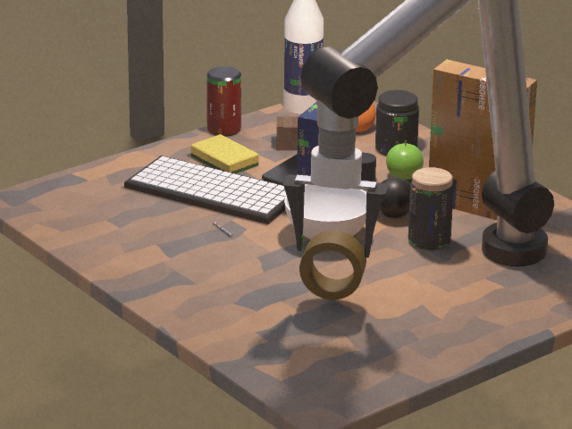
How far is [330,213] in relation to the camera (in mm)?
3715

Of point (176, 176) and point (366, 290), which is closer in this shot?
point (366, 290)

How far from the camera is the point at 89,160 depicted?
5717 mm

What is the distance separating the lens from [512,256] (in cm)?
356.5

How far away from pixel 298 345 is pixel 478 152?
0.579 meters

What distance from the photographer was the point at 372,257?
141.70 inches

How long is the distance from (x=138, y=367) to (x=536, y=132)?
5.472 feet

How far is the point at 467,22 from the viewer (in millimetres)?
6653

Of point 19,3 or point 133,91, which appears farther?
point 19,3

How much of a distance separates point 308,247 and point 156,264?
11.96 inches

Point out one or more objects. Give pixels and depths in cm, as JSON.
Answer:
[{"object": "keyboard", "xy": [210, 189], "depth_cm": 379.5}, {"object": "ball", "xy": [396, 197], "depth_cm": 368.9}]

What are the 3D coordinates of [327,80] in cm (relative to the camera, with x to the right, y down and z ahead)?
(6.4, -20.7, 324.2)

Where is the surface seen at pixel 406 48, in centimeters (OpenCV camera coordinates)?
(18.9, -26.1, 328.7)

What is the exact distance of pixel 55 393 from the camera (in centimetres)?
464.6

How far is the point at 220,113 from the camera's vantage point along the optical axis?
4.008 m

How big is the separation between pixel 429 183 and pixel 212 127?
614 millimetres

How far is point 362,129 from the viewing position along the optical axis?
4.035 m

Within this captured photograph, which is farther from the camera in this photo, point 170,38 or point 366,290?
point 170,38
